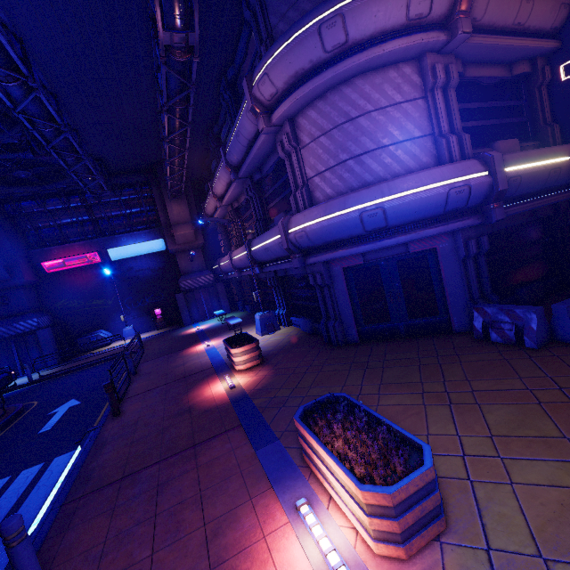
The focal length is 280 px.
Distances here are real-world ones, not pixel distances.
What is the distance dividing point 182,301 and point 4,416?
1289cm

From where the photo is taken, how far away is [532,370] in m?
5.71

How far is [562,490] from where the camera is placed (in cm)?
331

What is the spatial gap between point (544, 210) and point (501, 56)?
5026mm

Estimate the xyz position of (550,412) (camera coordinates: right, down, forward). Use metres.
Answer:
(4.20, 2.02, 4.51)

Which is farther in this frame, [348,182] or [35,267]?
[35,267]

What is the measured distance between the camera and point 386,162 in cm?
792

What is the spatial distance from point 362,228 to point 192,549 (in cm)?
716

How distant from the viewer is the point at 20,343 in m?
19.7

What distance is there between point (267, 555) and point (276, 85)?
10.3m

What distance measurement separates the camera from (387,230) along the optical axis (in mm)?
7719

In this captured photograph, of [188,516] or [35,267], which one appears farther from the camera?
[35,267]

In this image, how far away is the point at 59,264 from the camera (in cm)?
2320

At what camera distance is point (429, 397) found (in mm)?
5688

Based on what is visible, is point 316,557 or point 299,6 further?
point 299,6

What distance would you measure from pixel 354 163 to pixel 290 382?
6.49 metres

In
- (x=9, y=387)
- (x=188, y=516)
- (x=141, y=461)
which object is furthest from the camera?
(x=9, y=387)

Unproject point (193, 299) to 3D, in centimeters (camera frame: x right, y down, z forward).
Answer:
(-767, 123, 2394)

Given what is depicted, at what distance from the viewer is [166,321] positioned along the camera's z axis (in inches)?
1046

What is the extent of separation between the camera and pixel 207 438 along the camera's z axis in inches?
246

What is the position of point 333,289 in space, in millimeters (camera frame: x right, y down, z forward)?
(1653, 167, 9703)

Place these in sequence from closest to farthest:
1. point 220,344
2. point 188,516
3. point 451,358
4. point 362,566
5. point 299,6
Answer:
point 362,566 → point 188,516 → point 451,358 → point 299,6 → point 220,344

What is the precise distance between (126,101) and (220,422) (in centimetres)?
1544
